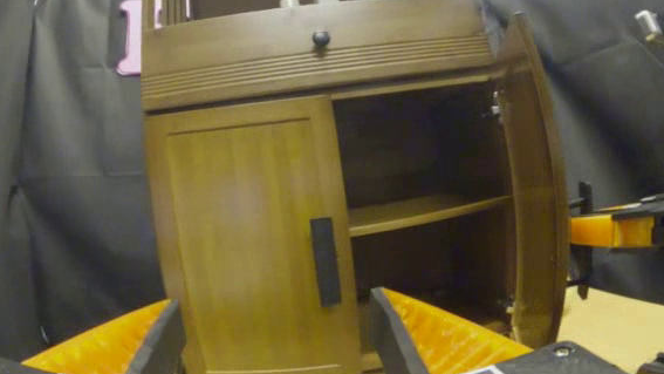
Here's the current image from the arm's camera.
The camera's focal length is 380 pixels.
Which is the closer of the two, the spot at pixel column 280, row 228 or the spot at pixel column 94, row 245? the spot at pixel column 280, row 228
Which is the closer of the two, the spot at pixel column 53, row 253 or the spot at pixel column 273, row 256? the spot at pixel column 273, row 256
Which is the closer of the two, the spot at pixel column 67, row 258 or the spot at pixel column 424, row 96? the spot at pixel column 424, row 96
